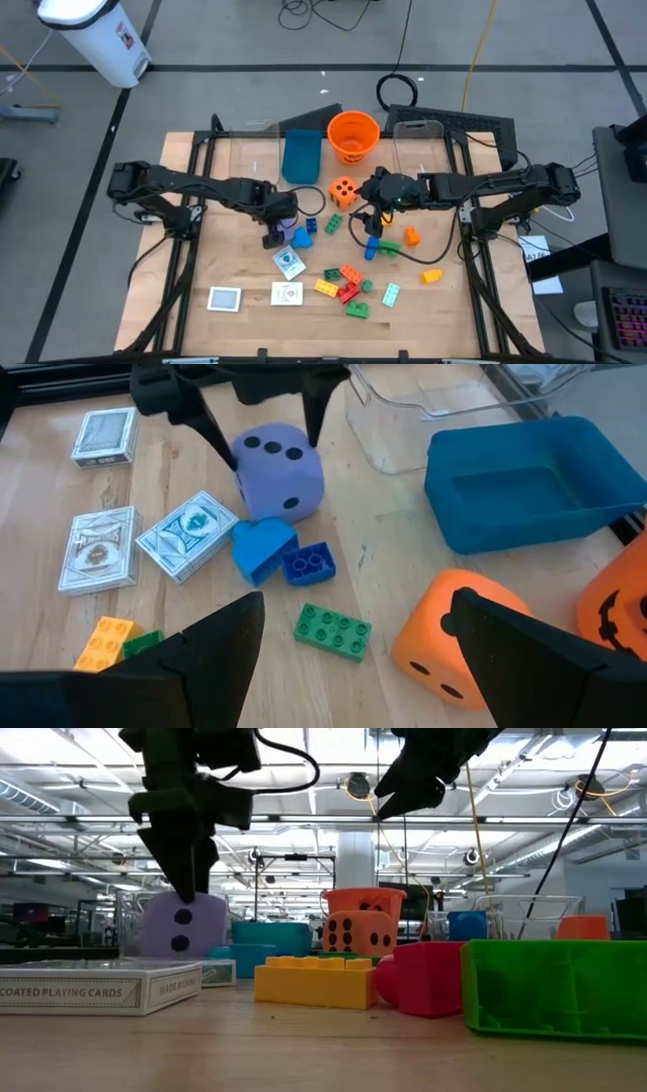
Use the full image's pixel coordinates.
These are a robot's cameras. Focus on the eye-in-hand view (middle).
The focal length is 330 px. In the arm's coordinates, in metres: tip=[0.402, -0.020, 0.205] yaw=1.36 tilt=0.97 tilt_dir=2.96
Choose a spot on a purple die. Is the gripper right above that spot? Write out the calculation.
Purple die: at (275, 471)
Going straight down, the gripper lands at: (347, 707)
Gap right in the picture ≈ -0.064 m
Gap up in the picture ≈ 0.194 m
Picture right, in the arm's axes = (cos(yaw), sin(yaw)) = (cos(1.36), sin(1.36)) = (0.209, 0.978)
Picture up, in the arm's axes = (-sin(yaw), cos(yaw)) = (-0.978, 0.209)
Move = gap right · picture right + gap up · picture up = -0.064 · (0.209, 0.978) + 0.194 · (-0.978, 0.209) = (-0.203, -0.022) m
Goal = tip + move = (0.402, -0.020) + (-0.203, -0.022) = (0.199, -0.042) m
Distance to move = √((-0.203)² + (-0.022)²) = 0.204 m
Lined up (within 0.02 m)? 0.204 ≥ 0.02, so no
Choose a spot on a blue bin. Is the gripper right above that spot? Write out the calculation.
Blue bin: at (525, 492)
Going straight down, the gripper lands at: (347, 707)
Gap right in the picture ≈ 0.222 m
Gap up in the picture ≈ 0.233 m
Picture right, in the arm's axes = (cos(yaw), sin(yaw)) = (cos(1.36), sin(1.36)) = (0.209, 0.978)
Picture up, in the arm's axes = (-sin(yaw), cos(yaw)) = (-0.978, 0.209)
Move = gap right · picture right + gap up · picture up = 0.222 · (0.209, 0.978) + 0.233 · (-0.978, 0.209) = (-0.181, 0.266) m
Goal = tip + move = (0.402, -0.020) + (-0.181, 0.266) = (0.221, 0.246) m
Distance to move = √((-0.181)² + 0.266²) = 0.322 m
Lined up (within 0.02 m)? 0.322 ≥ 0.02, so no
